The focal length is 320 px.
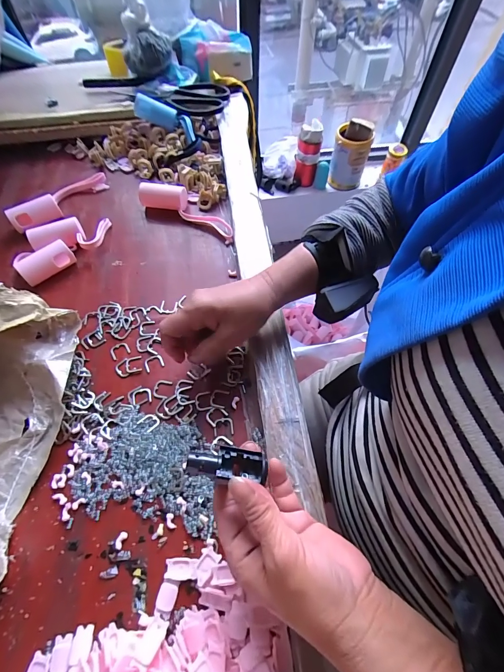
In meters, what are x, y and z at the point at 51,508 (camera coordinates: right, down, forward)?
(-0.173, 0.149, 0.277)

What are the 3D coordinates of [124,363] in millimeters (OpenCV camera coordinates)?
(-137, 30, 346)

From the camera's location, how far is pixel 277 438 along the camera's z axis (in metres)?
0.291

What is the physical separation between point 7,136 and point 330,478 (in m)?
0.699

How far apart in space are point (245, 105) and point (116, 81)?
25.1cm

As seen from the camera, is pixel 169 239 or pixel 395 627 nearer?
pixel 395 627

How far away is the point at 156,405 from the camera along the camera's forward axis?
32.3 centimetres

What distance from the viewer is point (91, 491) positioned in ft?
0.927

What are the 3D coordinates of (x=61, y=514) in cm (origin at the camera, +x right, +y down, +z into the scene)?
(-16.2, 15.2, 27.4)

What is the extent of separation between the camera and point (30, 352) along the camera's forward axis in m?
0.314

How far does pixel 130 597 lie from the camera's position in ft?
0.814

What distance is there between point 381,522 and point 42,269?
446mm

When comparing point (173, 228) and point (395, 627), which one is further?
point (173, 228)

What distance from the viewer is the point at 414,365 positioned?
0.590 ft

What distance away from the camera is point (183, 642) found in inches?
8.94

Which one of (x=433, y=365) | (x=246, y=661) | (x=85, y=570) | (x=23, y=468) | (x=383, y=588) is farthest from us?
(x=23, y=468)

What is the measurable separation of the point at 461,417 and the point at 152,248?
0.395 metres

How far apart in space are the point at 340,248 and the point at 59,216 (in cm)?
39.3

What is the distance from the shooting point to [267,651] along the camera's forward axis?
220 mm

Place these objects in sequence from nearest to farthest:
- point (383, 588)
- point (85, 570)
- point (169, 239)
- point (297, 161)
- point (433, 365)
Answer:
1. point (433, 365)
2. point (383, 588)
3. point (85, 570)
4. point (169, 239)
5. point (297, 161)

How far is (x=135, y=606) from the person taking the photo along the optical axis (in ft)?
0.808

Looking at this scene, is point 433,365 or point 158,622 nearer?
point 433,365

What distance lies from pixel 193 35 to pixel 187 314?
2.073 feet
